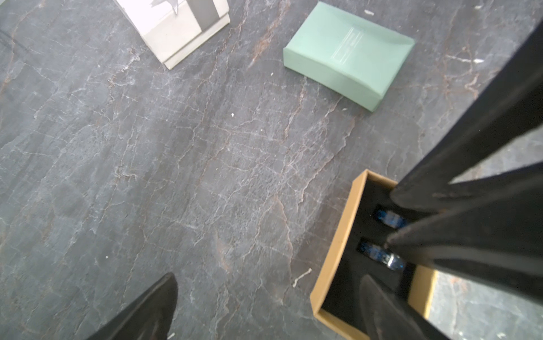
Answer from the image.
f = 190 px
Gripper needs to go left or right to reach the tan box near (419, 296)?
With the gripper as reference, the tan box near (419, 296) sits to the right.

